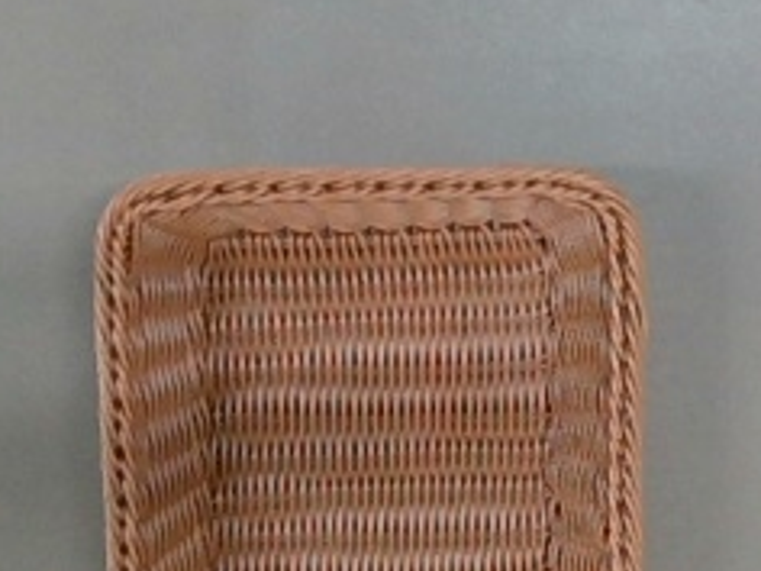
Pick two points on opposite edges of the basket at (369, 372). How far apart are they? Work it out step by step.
Physical size ≈ 24.2 cm
Edges: (110, 532), (639, 526)
Size in the image = √((639 - 110)² + (532 - 526)²) = 529 px
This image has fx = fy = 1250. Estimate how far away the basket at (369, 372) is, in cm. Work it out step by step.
Distance from the camera = focal length · physical size / size in the image = 1250 · 24.2 / 529 = 57.2 cm
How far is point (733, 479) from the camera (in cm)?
63.8
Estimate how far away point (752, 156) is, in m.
0.623
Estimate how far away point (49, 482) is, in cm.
62.2
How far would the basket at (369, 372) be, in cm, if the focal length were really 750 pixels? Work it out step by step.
Distance from the camera = focal length · physical size / size in the image = 750 · 24.2 / 529 = 34.3 cm
